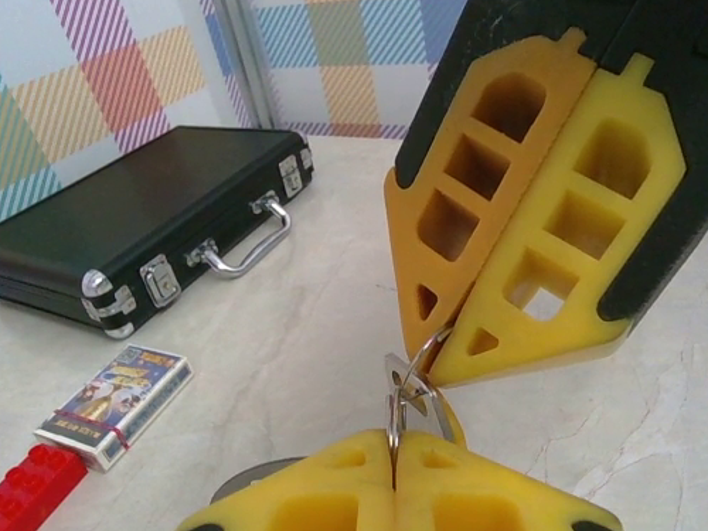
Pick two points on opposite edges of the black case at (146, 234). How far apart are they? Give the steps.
Actual size ≈ 31.4 cm
Opposite edges: (19, 303), (307, 148)
Size in the image = √((307 - 19)² + (303 - 148)²) = 327 px
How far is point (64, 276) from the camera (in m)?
0.431
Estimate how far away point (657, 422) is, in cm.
31.5
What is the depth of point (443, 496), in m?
0.072
